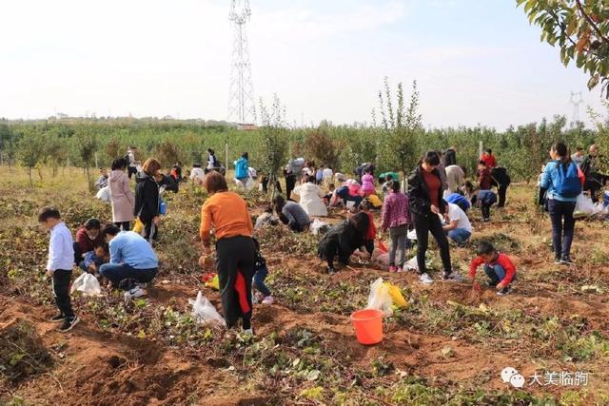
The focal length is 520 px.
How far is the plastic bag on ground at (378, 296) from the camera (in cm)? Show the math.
Edges: (379, 277), (379, 311)
Physical size ≈ 34.8 cm
Size in the image = 311 - 277 = 34 px
Depth = focal length × physical size / size in the image = 520 × 34.8 / 34 = 532.2 cm
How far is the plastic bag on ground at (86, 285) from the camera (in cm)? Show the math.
Edges: (71, 288), (101, 288)
Physical size ≈ 35.8 cm
Size in the image = 101 - 71 = 30 px
Depth = focal length × physical size / size in the image = 520 × 35.8 / 30 = 620.5 cm
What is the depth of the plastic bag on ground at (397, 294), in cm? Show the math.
Edges: (389, 282), (402, 307)
Physical size ≈ 30.6 cm
Size in the image = √((402 - 389)² + (307 - 282)²) = 28 px
Depth = focal length × physical size / size in the image = 520 × 30.6 / 28 = 568.3 cm
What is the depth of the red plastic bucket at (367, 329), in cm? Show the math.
Edges: (367, 308), (367, 345)
Physical size ≈ 32.6 cm
Size in the image = 345 - 308 = 37 px
Depth = focal length × physical size / size in the image = 520 × 32.6 / 37 = 458.2 cm
